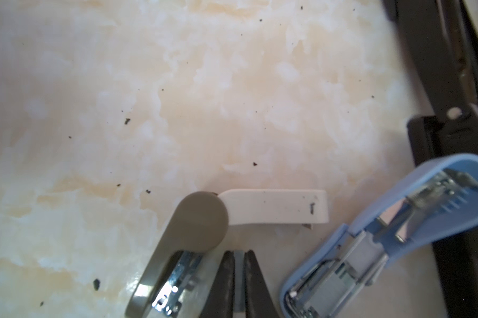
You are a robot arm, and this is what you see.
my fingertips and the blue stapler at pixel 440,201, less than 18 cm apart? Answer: Yes.
